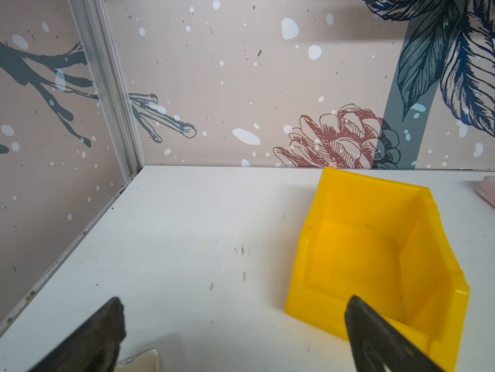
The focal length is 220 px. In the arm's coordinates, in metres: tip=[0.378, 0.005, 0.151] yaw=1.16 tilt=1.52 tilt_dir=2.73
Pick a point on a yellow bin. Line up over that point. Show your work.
Yellow bin: at (374, 248)
Spot straight below the gripper: below the image
Error right in the image ≈ 0.183 m
Error up in the image ≈ 0.152 m
Image right, in the arm's axes = (cos(yaw), sin(yaw)) = (cos(1.16), sin(1.16)) = (0.399, 0.917)
Image up, in the arm's axes = (-sin(yaw), cos(yaw)) = (-0.917, 0.399)
Move = error right × image right + error up × image up = 0.183 × (0.399, 0.917) + 0.152 × (-0.917, 0.399) = (-0.066, 0.228) m
Goal = tip + move = (0.378, 0.005) + (-0.066, 0.228) = (0.312, 0.233) m
Length of the move = √((-0.066)² + 0.228²) = 0.237 m
Lined up already (within 0.02 m)? 0.237 ≥ 0.02, so no
